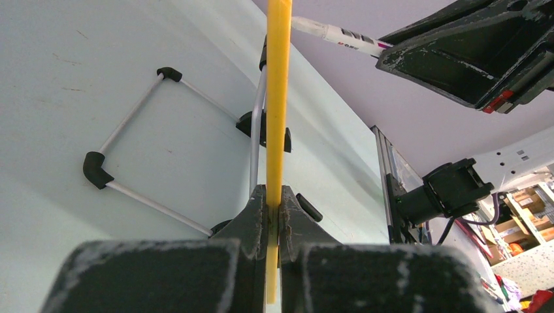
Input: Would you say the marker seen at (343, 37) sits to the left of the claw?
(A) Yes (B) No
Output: (B) No
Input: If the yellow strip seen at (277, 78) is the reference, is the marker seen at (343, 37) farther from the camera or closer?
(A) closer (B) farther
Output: (B) farther
